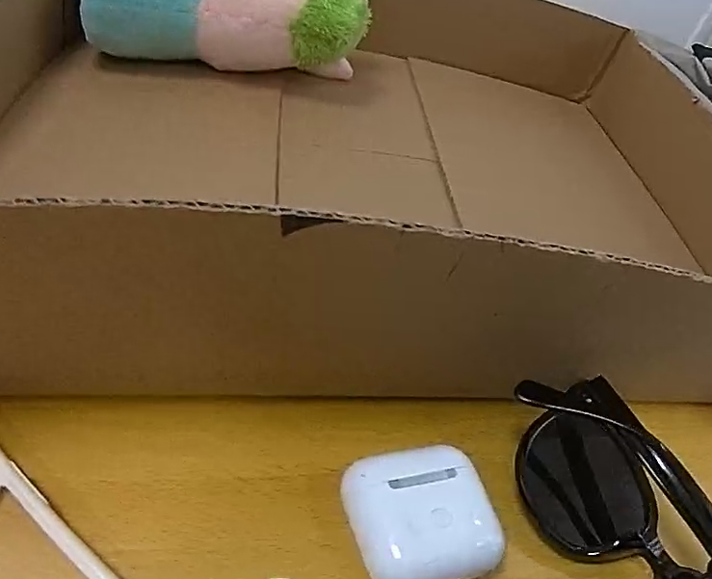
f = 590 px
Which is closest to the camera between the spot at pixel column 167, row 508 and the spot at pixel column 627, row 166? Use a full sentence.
Between the spot at pixel column 167, row 508 and the spot at pixel column 627, row 166, the one closer to the camera is the spot at pixel column 167, row 508.
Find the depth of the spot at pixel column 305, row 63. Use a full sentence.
The photo places the spot at pixel column 305, row 63 at a depth of 34.5 centimetres.
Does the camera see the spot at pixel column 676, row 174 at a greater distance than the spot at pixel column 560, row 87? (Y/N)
N.
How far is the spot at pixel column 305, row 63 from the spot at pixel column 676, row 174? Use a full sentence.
The actual distance between the spot at pixel column 305, row 63 and the spot at pixel column 676, row 174 is close to 25.3 centimetres.
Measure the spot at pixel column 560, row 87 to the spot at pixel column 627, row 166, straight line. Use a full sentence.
A straight line from the spot at pixel column 560, row 87 to the spot at pixel column 627, row 166 would be 11.0 centimetres long.
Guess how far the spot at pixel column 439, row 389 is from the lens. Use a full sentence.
From where the picture was taken, the spot at pixel column 439, row 389 is about 20.0 centimetres away.
